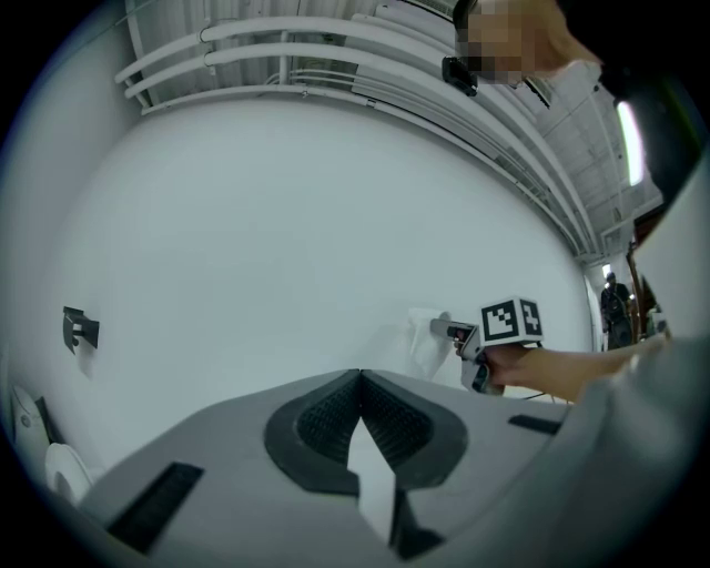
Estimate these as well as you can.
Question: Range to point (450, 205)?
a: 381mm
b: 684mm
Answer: b

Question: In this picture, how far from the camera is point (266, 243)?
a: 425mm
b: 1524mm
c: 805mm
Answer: a

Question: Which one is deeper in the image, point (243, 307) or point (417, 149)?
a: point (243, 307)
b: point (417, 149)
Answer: b

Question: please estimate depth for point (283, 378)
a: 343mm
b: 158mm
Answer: a

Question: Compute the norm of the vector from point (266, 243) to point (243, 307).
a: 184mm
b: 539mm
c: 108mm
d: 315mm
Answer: a

